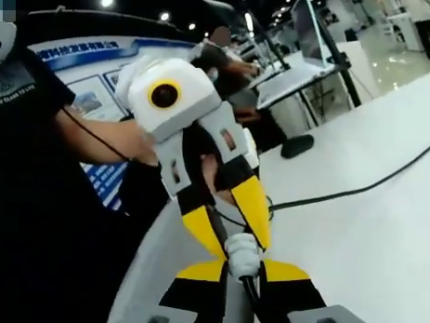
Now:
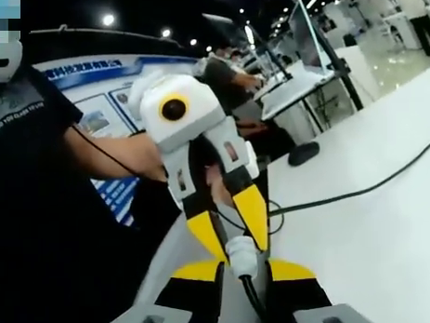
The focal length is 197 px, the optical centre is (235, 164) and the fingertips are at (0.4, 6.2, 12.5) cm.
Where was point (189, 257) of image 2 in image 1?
[178, 245]
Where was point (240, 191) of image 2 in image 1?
[238, 183]
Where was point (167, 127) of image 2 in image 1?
[158, 115]
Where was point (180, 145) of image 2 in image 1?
[173, 133]
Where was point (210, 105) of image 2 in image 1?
[205, 91]
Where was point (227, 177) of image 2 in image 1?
[224, 168]
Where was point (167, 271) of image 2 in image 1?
[155, 258]
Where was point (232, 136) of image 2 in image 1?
[229, 123]
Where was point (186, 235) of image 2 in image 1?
[174, 221]
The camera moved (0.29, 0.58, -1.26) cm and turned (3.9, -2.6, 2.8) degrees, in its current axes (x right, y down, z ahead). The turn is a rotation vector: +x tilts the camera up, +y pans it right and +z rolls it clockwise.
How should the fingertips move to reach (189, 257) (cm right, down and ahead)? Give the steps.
In image 1: (178, 245)
Lens distortion: too large to triangulate
Estimated depth ≈ 29.5 cm
Right of the camera ≈ -7.6 cm
Down from the camera ≈ 15.3 cm
From the fingertips = (right, down, depth) − fingertips = (-7.6, 15.3, 29.5) − (0.4, 6.2, 12.5) = (-8.0, 9.1, 17.0) cm
Would the fingertips close on that exact spot? no
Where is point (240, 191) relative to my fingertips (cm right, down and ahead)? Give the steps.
In image 1: (238, 183)
Lens distortion: small
With the camera's turn undone = (238, 183) rotated by (-3.9, 2.6, -2.8) degrees = (248, 196)
Parallax in x = 248 − 240 = 8 px, too small to triangulate
Estimated depth ≈ 16.4 cm
Right of the camera = (x − centre x) × depth / focal length = (240 − 235) × 16.4 / 197 = 0.4 cm
Down from the camera = (y − centre y) × depth / focal length = (191 − 164) × 16.4 / 197 = 2.2 cm
From the fingertips = (right, down, depth) − fingertips = (0.4, 2.2, 16.4) − (0.4, 6.2, 12.5) = (0.0, -4.0, 3.9) cm
Would the fingertips close on that exact spot? no
